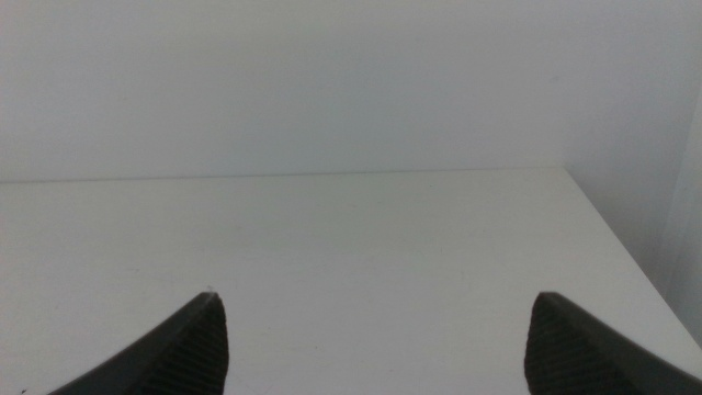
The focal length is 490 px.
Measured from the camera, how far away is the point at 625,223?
66.9 centimetres

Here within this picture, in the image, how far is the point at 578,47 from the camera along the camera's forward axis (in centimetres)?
56.9

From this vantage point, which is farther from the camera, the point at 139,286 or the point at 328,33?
the point at 328,33

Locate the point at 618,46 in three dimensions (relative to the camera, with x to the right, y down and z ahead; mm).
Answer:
(312, -174, 566)

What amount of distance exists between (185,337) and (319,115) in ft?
1.777

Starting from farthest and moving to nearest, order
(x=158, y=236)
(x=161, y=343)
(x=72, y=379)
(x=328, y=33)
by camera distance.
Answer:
(x=328, y=33) > (x=158, y=236) > (x=72, y=379) > (x=161, y=343)

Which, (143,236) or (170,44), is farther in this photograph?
(170,44)

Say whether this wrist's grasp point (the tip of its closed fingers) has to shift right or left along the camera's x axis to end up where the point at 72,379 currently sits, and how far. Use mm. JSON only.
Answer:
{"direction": "left", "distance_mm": 201}

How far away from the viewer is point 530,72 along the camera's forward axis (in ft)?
1.918

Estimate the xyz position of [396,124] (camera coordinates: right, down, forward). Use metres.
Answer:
(0.066, -0.095, 0.621)

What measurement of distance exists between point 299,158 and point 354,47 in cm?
15.8

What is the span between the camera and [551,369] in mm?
106

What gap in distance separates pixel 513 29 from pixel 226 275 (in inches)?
16.27

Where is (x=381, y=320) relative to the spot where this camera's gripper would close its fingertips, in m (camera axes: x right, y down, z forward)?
(0.022, 0.064, 0.275)

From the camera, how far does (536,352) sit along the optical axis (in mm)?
113

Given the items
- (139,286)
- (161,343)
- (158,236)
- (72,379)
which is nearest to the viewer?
(161,343)

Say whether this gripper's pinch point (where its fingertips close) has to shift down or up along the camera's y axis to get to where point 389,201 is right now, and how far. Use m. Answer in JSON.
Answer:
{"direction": "up", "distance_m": 0.030}

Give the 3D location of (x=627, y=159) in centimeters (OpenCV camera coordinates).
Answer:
(35.8, -5.1, 62.8)

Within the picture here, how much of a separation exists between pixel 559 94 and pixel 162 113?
489mm

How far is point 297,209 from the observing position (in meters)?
0.573

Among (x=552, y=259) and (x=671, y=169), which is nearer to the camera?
(x=552, y=259)

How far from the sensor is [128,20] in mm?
578

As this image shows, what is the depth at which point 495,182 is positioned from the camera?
1.999 feet

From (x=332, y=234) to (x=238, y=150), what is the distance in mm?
206

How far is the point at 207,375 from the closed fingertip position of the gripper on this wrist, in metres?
0.039

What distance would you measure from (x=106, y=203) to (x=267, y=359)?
1.199 feet

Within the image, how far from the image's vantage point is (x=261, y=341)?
14.96 inches
